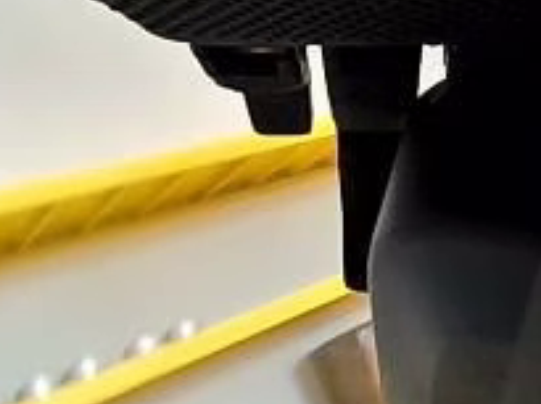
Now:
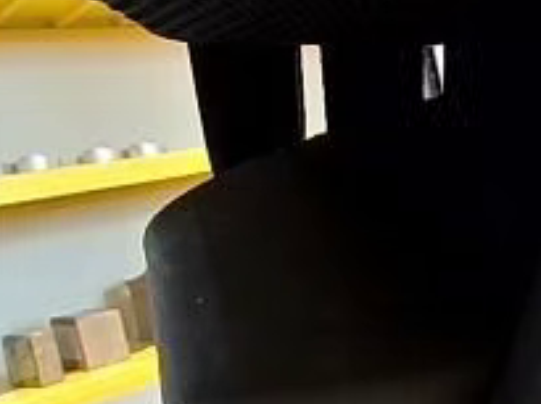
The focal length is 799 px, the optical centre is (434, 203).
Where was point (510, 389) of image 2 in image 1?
on the gripper
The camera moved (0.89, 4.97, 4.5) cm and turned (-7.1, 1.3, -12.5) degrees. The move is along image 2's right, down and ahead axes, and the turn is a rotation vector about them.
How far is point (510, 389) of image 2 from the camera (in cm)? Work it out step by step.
In image 1: it moves with the camera, so can't triangulate
Depth by eye: about 8.1 cm
